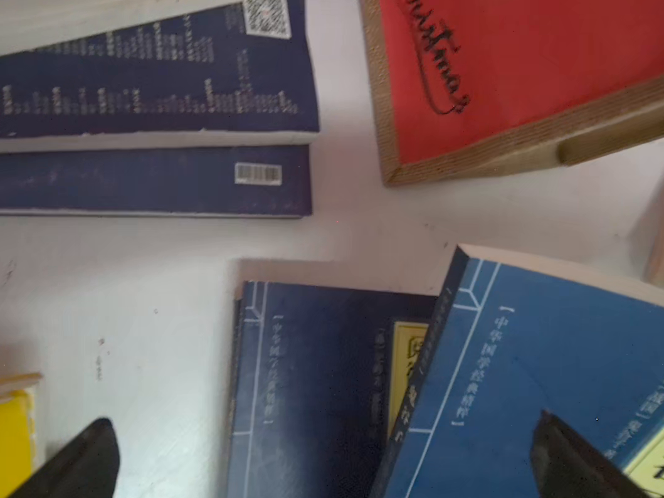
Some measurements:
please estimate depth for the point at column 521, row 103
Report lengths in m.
approx. 0.203 metres
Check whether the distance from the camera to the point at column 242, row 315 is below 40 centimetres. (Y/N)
Y
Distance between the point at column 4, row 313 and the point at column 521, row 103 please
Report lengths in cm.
approx. 25.2 centimetres
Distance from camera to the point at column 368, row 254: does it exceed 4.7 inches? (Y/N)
Y
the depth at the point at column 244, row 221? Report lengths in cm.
approx. 22.9 centimetres
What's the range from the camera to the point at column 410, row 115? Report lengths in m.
approx. 0.257 metres
